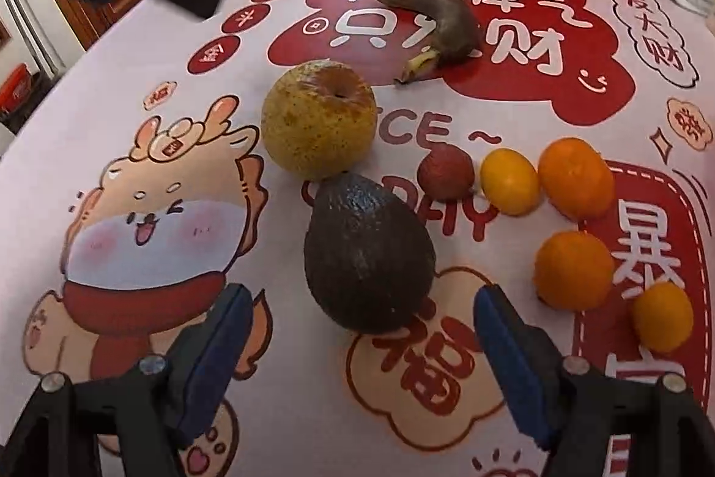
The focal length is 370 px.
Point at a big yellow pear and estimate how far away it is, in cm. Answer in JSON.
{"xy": [319, 119], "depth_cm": 18.4}
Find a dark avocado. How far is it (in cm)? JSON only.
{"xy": [366, 255], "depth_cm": 14.4}
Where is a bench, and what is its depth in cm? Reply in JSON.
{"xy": [301, 473], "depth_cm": 13.4}
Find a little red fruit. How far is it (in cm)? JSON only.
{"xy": [444, 168], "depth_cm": 19.1}
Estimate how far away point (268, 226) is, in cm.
21.3
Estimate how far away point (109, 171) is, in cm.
26.5
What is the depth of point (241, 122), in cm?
26.8
